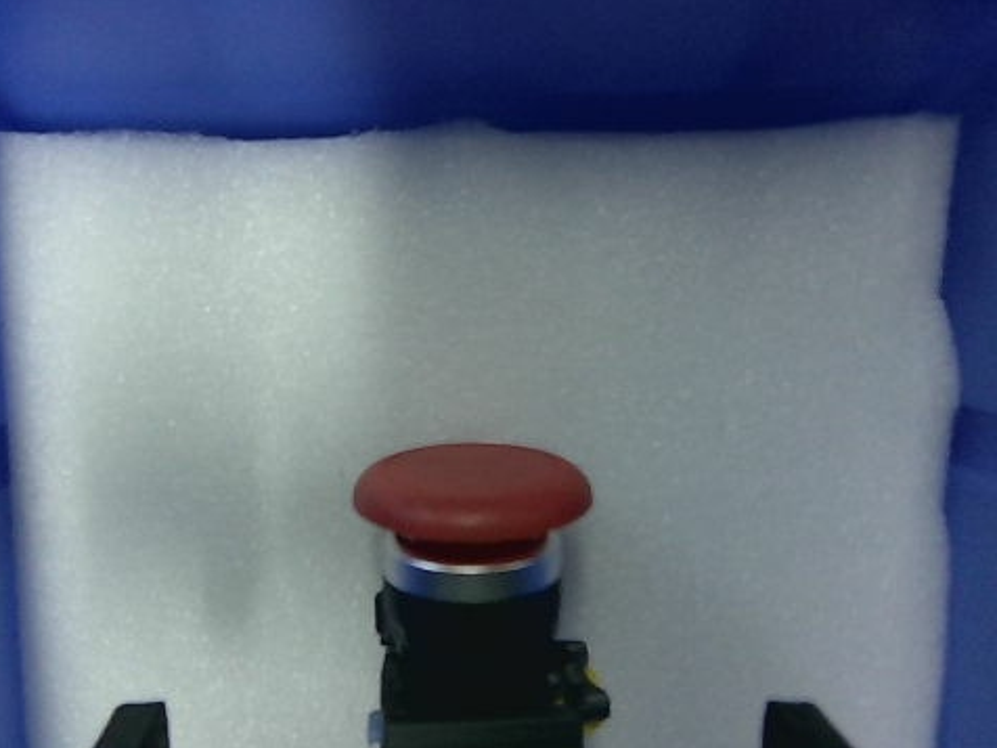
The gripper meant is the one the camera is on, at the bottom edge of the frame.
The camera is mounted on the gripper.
Q: I need the distance between the fingertips and the red-capped button at [476, 642].
A: ~1.7 cm.
